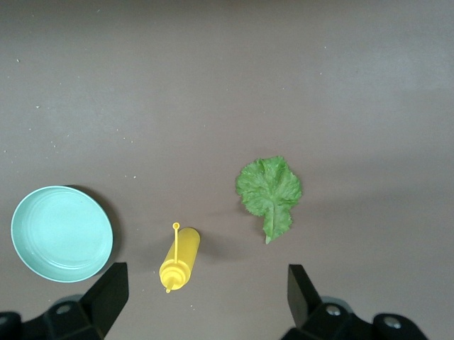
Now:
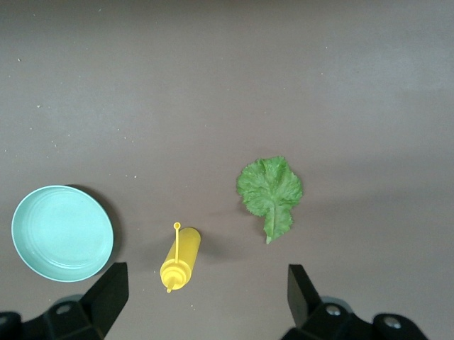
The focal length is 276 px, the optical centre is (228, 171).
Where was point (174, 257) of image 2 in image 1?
[173, 257]
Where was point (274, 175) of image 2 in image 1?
[273, 175]
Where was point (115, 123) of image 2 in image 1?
[114, 124]
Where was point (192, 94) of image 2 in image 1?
[191, 94]
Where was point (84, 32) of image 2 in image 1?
[82, 32]
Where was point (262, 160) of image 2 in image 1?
[261, 160]
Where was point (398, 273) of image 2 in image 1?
[397, 273]
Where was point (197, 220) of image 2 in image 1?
[196, 220]
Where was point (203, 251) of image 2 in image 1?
[202, 251]
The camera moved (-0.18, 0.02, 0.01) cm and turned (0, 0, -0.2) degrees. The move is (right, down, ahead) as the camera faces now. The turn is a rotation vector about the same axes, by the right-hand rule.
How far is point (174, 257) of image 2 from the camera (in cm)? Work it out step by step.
Match in image 1: (173, 257)
Lens distortion: small
Corrected for the turn = (173, 257) rotated by (0, 0, 0.2) degrees = (173, 257)
Disparity in x = 173 - 174 = -1 px, too small to triangulate
Depth by eye ≈ 41.2 cm
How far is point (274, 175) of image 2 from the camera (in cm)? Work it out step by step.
Match in image 1: (273, 175)
Lens distortion: small
Corrected for the turn = (273, 175) rotated by (0, 0, 0.2) degrees = (273, 175)
Disparity in x = 273 - 274 = -1 px, too small to triangulate
Depth by eye ≈ 51.3 cm
